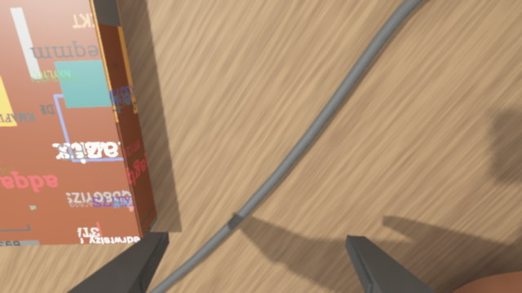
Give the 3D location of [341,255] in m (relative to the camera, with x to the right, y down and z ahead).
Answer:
(0.058, 0.079, 0.202)

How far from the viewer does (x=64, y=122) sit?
0.477ft

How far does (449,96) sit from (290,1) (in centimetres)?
10.7

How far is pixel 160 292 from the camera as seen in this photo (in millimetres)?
207

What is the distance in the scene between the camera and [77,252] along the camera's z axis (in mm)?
204

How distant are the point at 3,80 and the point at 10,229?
0.090 m

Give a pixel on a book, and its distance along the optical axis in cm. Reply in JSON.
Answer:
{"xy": [70, 128], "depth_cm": 14.6}

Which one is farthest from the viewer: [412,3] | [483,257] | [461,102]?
[483,257]

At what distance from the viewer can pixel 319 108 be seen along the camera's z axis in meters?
0.167

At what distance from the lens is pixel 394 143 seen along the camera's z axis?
173 mm

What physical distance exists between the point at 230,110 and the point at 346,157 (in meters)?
0.078

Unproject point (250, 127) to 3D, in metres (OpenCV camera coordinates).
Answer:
(-0.007, -0.012, 0.171)

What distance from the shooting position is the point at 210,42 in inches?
6.10

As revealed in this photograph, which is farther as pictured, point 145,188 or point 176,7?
point 145,188

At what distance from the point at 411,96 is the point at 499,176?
0.273 ft

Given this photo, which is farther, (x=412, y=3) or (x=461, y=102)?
(x=461, y=102)

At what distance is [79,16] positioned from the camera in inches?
5.05

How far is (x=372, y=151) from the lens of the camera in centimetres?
17.5
